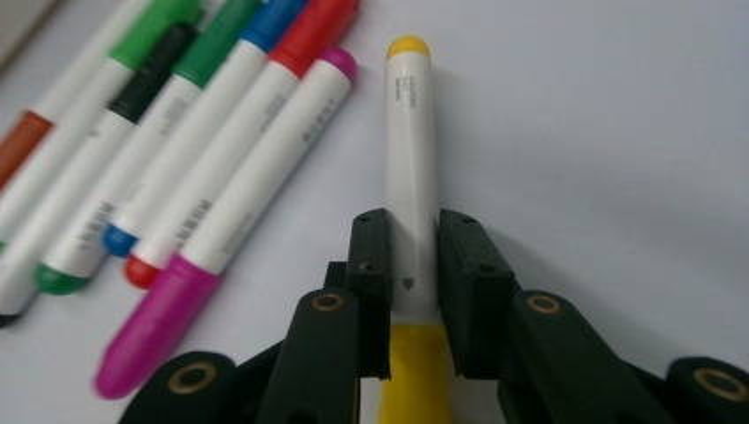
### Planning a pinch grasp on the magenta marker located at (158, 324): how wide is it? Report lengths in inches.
approx. 0.5 inches

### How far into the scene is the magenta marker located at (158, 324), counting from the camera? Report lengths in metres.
approx. 0.115 metres

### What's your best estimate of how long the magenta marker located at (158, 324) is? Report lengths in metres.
approx. 0.133 metres

